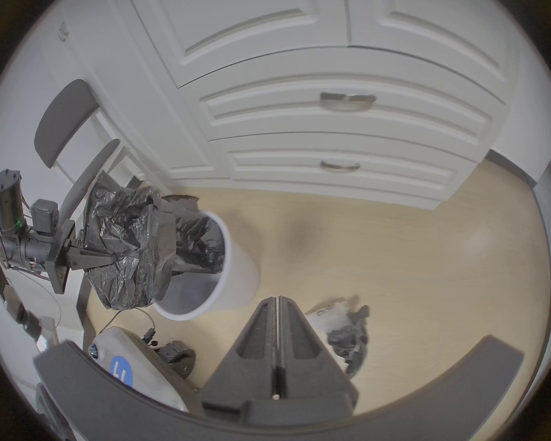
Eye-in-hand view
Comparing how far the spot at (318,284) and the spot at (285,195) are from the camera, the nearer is the spot at (318,284).
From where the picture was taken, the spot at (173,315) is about 0.216 m away.
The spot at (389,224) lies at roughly 0.445 m from the camera.
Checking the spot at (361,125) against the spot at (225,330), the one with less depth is the spot at (361,125).
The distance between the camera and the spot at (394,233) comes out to 0.427 m.
